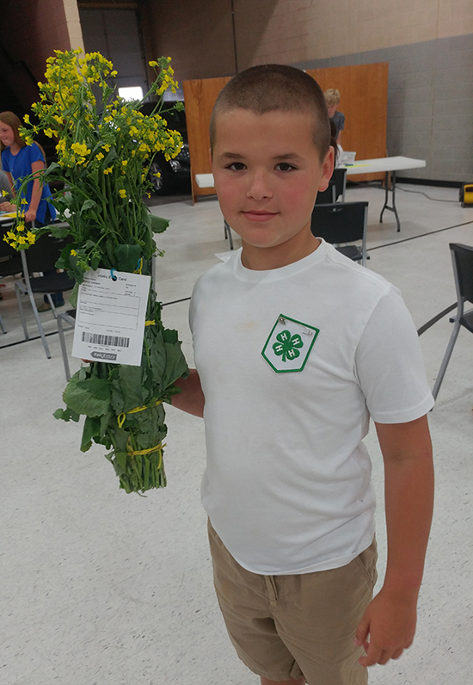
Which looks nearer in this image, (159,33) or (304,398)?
(304,398)

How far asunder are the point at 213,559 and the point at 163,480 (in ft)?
0.63

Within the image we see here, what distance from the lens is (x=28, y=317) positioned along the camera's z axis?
167 inches

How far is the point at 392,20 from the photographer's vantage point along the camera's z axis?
800 centimetres

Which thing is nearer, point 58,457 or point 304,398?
point 304,398

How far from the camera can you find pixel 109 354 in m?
0.87

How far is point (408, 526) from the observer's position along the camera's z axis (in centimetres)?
77

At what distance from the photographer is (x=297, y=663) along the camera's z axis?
100cm

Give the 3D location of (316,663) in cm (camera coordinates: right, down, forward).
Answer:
(14, 56, 93)

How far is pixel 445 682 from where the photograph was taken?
1.37 meters

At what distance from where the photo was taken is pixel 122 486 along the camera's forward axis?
1.13m

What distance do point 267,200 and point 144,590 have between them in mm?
1435

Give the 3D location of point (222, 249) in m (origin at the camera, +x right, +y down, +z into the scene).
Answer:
(-0.15, -0.98, 5.66)

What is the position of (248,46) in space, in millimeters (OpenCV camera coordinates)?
(223, -5674, 10234)

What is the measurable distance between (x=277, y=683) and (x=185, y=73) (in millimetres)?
13022

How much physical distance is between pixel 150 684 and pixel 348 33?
9.52m

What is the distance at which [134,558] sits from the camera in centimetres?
185

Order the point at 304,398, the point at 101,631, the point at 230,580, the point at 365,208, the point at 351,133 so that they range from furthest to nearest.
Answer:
1. the point at 351,133
2. the point at 365,208
3. the point at 101,631
4. the point at 230,580
5. the point at 304,398

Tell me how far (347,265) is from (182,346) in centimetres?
251

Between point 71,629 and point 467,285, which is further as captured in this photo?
point 467,285

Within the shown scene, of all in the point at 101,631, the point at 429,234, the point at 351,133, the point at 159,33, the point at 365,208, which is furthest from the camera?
the point at 159,33

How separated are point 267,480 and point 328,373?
0.20m

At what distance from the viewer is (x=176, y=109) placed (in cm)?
95
